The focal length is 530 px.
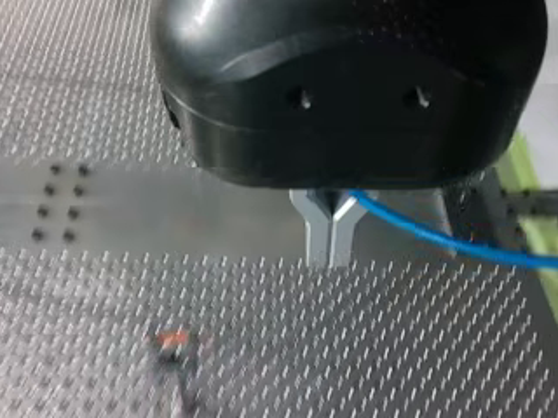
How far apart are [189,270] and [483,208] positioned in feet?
1.167

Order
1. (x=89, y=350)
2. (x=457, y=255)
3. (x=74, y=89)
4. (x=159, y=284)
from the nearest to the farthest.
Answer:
(x=89, y=350)
(x=159, y=284)
(x=457, y=255)
(x=74, y=89)

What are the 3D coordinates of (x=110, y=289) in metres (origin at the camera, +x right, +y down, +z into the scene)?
(-0.165, 0.080, 0.523)

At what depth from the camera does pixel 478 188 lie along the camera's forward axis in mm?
649

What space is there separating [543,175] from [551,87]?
0.619ft

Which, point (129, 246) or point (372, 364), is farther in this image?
point (129, 246)

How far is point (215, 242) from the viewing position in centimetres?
56.8

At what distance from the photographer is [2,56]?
69.5 cm

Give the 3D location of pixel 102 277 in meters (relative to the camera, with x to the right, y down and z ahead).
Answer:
(-0.176, 0.069, 0.530)

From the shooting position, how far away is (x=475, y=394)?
500 millimetres

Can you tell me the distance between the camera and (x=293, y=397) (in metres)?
0.481

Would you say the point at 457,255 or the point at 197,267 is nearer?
the point at 197,267

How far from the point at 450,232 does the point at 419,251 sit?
0.048 meters

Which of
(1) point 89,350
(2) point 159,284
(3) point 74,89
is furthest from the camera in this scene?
(3) point 74,89

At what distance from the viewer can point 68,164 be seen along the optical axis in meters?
0.607

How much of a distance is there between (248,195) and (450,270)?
0.241m

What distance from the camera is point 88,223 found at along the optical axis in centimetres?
56.5

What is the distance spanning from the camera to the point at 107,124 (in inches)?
25.53

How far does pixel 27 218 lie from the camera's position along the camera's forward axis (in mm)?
561

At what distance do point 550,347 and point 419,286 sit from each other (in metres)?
0.142

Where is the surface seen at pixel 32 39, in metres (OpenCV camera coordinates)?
(-0.329, -0.226, 0.720)

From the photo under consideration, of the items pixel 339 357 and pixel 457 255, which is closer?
pixel 339 357

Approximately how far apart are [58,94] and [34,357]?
1.114ft
